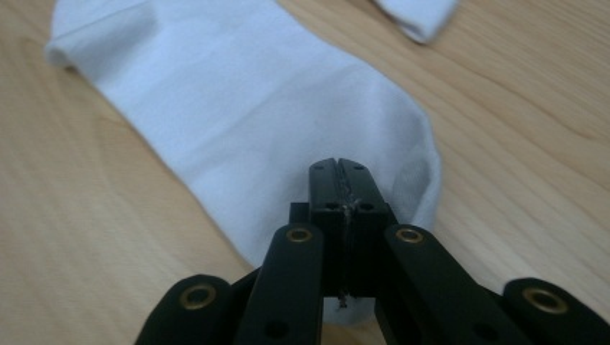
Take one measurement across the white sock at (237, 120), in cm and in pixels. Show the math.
Actual size ≈ 7.8 cm
Opposite edges: (180, 178), (318, 40)
Size in the image = sqrt((318 - 180)^2 + (178 - 40)^2) = 195 px
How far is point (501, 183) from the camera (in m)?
0.117
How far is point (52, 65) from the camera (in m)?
0.135
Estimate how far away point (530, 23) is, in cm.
14.2
